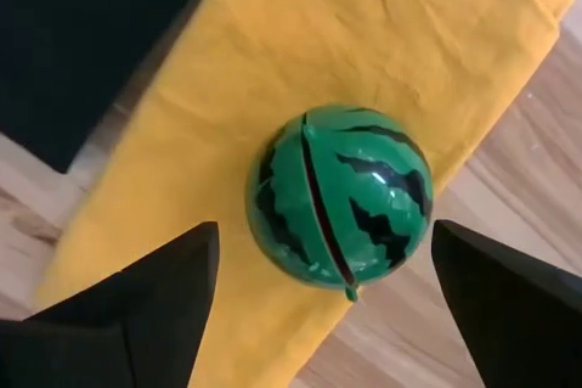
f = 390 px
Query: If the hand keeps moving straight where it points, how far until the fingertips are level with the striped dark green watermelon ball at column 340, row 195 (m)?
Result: 0.005
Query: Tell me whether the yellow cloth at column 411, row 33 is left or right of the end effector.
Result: right
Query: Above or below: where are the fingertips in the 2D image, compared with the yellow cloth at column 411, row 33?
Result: below
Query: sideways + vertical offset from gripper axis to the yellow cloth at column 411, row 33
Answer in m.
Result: right 0.033 / up 0.052
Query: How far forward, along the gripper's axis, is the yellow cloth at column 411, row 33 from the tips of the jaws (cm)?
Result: 6.0
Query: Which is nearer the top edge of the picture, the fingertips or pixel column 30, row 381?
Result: the fingertips
